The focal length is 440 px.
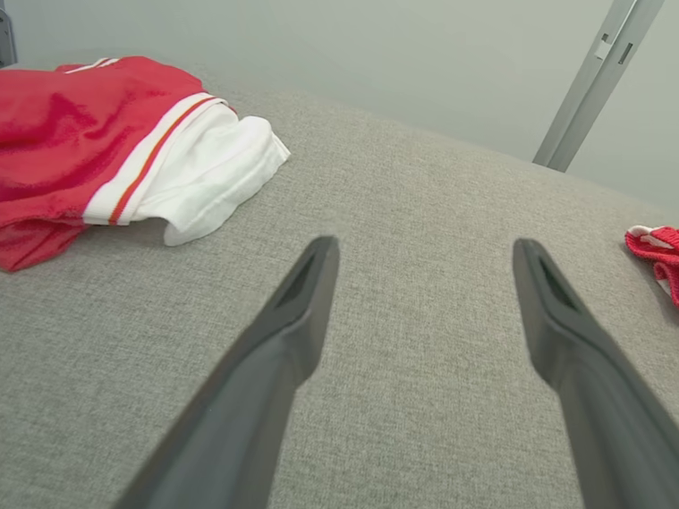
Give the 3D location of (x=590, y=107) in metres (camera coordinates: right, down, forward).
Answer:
(0.444, -0.261, 0.705)

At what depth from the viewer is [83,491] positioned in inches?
6.60

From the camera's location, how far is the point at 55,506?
163 mm

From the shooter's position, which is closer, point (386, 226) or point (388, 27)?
point (386, 226)

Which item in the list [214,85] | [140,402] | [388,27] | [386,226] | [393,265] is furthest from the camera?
[388,27]

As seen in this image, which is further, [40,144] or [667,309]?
[667,309]

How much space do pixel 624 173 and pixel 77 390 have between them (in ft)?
2.925

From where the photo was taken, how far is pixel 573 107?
2.326 feet

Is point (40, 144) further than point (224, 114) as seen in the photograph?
No

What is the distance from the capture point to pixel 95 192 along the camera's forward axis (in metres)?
0.225

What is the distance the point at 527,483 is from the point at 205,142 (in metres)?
0.262

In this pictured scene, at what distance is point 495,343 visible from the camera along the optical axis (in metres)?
0.239

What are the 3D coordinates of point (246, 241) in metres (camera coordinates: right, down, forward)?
(-0.052, -0.008, 0.263)

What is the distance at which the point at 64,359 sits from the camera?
197 mm

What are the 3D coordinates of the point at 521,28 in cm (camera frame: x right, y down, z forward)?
(29.0, -36.6, 64.8)

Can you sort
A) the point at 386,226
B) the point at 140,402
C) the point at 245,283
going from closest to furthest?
the point at 140,402, the point at 245,283, the point at 386,226

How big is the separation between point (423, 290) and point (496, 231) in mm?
102

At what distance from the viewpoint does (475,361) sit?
0.228 m

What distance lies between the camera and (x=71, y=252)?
0.234 meters

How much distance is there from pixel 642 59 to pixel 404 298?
702 mm

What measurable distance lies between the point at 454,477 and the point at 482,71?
0.683 meters

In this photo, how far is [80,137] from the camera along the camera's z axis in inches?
9.63

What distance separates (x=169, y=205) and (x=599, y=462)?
0.219 meters
